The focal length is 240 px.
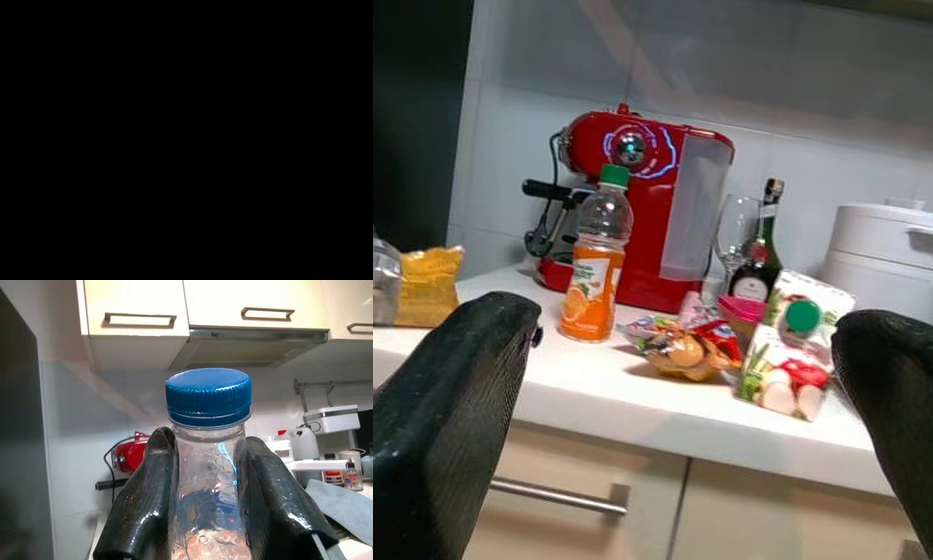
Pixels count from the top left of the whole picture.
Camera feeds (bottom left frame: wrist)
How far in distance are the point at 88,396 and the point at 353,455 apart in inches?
42.44

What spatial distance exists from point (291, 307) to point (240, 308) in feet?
0.696

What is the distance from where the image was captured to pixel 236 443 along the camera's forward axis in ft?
0.266

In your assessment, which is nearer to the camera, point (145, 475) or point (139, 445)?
point (145, 475)

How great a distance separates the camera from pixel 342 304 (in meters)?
0.917

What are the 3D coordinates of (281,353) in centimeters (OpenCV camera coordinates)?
(38.4, -27.2, 97.6)

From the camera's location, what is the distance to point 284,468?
7.3 centimetres

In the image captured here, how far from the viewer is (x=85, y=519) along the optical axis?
0.808 meters

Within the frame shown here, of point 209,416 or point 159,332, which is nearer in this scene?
point 209,416

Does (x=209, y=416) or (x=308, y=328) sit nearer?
(x=209, y=416)

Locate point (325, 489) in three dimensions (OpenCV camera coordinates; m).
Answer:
(0.407, 0.207, 0.701)

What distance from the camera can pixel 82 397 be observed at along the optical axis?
33.71 inches

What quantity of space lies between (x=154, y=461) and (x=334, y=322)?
106.7 centimetres

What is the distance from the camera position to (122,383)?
0.900 metres

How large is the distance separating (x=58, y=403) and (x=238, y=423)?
89.5 cm

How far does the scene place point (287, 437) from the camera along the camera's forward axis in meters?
1.010

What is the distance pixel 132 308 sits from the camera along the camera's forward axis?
64.0 cm
